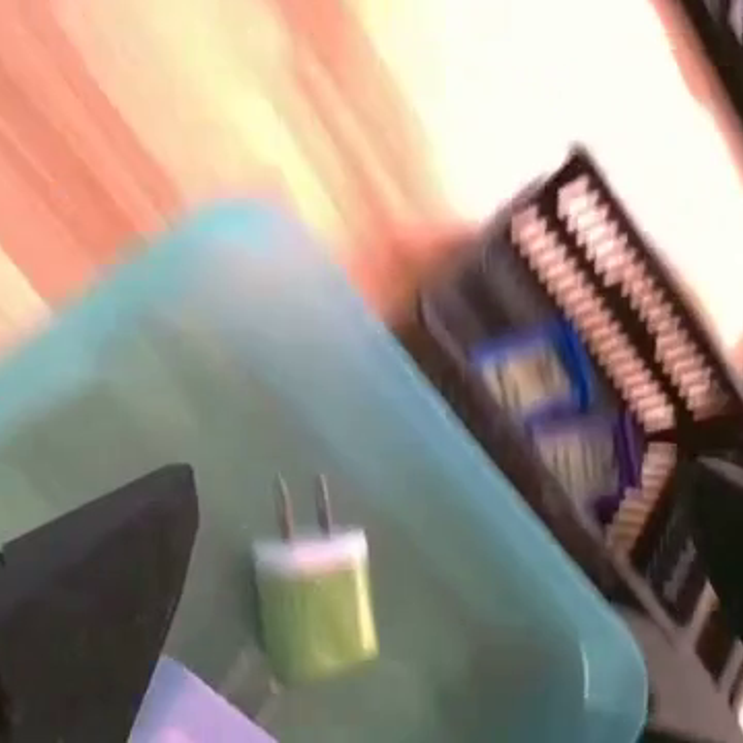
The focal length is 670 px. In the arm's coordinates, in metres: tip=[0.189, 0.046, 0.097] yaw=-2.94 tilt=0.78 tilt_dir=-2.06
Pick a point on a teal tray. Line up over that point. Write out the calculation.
Teal tray: at (221, 364)
Spot straight below the gripper: (227, 497)
Gap right in the image ≈ -0.004 m
Gap up in the image ≈ 0.041 m
Image right, in the arm's axes = (cos(yaw), sin(yaw)) = (cos(-2.94), sin(-2.94)) = (-0.980, -0.200)
Image up, in the arm's axes = (-sin(yaw), cos(yaw)) = (0.200, -0.980)
Move = gap right · image right + gap up · image up = -0.004 · (-0.980, -0.200) + 0.041 · (0.200, -0.980) = (0.012, -0.039) m
Goal = tip + move = (0.189, 0.046) + (0.012, -0.039) = (0.201, 0.007) m
Distance to move = √(0.012² + (-0.039)²) = 0.041 m
Lined up before moving (within 0.02 m)? 0.041 ≥ 0.02, so no
